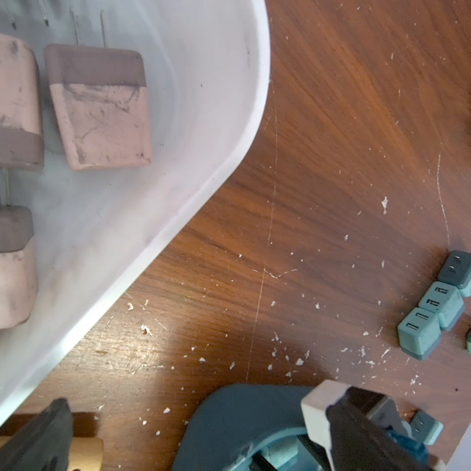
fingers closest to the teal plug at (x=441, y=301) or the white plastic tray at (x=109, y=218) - The white plastic tray
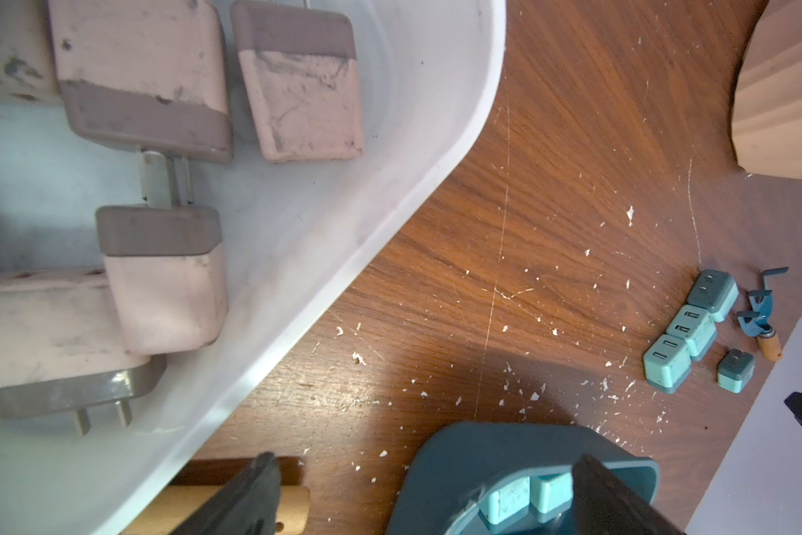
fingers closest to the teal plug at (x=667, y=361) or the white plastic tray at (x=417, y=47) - The white plastic tray
